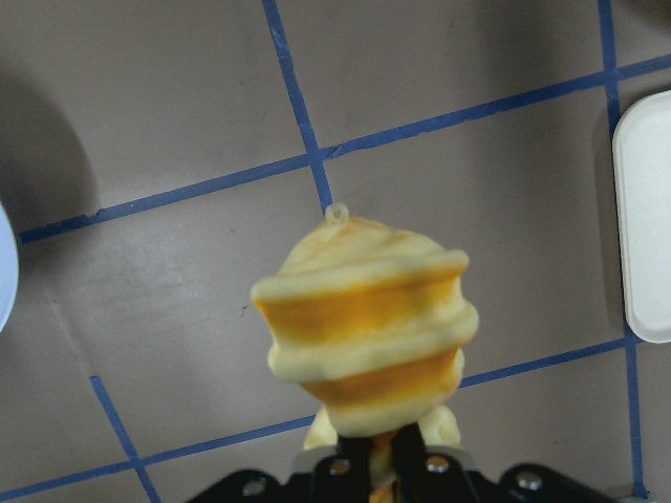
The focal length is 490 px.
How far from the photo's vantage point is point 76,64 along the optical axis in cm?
35.8

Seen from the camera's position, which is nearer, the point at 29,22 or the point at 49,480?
the point at 29,22

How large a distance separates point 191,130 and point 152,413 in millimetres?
266

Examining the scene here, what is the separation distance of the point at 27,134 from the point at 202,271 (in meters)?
0.169

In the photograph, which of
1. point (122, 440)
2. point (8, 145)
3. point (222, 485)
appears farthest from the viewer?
point (122, 440)

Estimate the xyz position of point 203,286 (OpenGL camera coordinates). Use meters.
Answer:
(-0.115, -0.030, -0.419)

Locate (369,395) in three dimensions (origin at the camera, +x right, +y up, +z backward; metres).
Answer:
(0.009, -0.039, -0.133)

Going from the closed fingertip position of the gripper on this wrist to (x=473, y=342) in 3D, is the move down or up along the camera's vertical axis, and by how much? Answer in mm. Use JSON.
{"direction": "down", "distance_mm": 25}

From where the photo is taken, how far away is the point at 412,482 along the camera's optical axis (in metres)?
0.110

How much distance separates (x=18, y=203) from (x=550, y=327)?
0.467m

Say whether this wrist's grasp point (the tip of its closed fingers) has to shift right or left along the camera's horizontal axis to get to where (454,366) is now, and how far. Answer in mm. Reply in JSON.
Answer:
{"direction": "right", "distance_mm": 22}

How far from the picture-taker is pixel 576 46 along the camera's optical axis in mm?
368

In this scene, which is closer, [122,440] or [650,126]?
[650,126]

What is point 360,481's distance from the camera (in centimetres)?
10.9

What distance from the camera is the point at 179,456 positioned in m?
0.475

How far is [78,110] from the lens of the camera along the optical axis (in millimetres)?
369

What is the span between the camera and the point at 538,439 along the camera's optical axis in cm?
48.5

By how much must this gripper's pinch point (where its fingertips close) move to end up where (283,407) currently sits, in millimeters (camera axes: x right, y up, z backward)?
(-63, -90, -301)

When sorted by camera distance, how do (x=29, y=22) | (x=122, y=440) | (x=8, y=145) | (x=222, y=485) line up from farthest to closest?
(x=122, y=440), (x=8, y=145), (x=29, y=22), (x=222, y=485)

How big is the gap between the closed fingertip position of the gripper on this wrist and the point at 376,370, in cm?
3.9

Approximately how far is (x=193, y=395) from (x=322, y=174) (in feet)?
0.784

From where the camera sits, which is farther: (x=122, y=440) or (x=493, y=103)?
(x=122, y=440)

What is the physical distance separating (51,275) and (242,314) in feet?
0.532

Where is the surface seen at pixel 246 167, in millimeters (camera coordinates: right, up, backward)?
(-72, 67, -388)

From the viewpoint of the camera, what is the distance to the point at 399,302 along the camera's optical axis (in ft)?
0.435

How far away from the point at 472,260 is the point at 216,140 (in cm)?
23.4

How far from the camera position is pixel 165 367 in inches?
17.43
